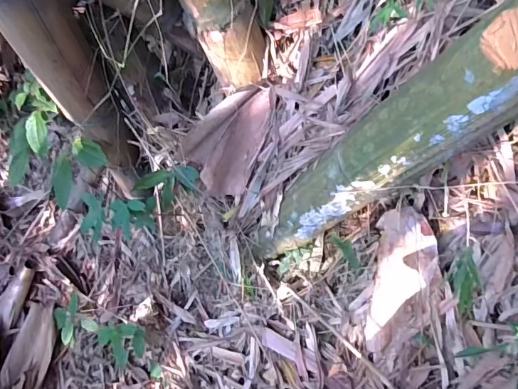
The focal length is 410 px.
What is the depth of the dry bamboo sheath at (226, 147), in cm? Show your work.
Edges: (253, 86), (211, 194)
Physical size ~ 28.5 cm
Apparent size = sqrt((253 - 211)**2 + (194 - 86)**2) = 116 px
Distance = focal length * physical size / apparent size = 410 * 28.5 / 116 = 100.7 cm
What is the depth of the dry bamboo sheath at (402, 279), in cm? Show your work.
Edges: (400, 208), (381, 351)
Physical size ~ 33.6 cm
Apparent size = sqrt((400 - 381)**2 + (351 - 208)**2) = 144 px
Distance = focal length * physical size / apparent size = 410 * 33.6 / 144 = 95.7 cm
